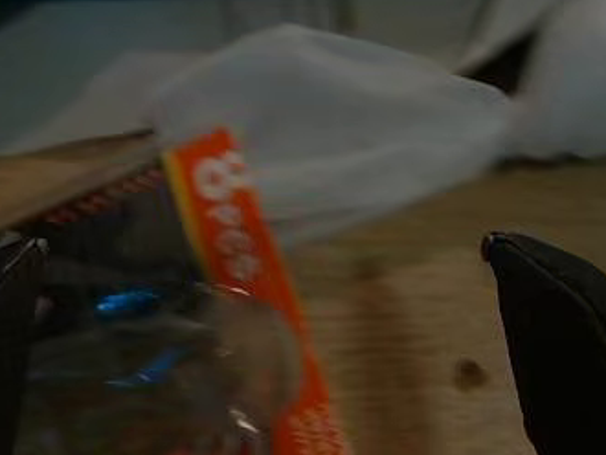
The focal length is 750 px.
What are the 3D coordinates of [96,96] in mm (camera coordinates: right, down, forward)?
(-50, -32, 177)

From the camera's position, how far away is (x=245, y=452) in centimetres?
12.7

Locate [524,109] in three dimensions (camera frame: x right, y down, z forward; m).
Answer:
(0.040, -0.022, 0.142)

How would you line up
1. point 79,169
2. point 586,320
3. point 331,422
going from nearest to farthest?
1. point 586,320
2. point 331,422
3. point 79,169

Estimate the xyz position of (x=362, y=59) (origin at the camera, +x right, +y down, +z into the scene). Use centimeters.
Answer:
(1.2, -3.4, 15.0)

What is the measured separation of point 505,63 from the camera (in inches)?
5.98

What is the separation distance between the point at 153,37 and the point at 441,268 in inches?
3.43

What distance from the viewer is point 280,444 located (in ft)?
0.415

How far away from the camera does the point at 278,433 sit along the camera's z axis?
127 mm

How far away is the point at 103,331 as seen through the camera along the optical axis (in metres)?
0.135

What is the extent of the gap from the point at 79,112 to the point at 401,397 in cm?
9.8

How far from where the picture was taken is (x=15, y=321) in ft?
0.303

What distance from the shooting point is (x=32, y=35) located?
7.23 inches

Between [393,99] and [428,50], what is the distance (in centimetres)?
1.5

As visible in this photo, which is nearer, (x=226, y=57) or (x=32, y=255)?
(x=32, y=255)

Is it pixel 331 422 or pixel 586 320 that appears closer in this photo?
pixel 586 320

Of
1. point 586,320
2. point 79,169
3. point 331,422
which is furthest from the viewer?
point 79,169

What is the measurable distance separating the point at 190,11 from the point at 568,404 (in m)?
0.126

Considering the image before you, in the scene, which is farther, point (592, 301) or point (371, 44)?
point (371, 44)

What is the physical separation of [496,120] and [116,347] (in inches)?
3.22

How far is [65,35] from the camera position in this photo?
183 mm

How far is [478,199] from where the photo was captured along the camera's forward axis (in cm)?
16.1
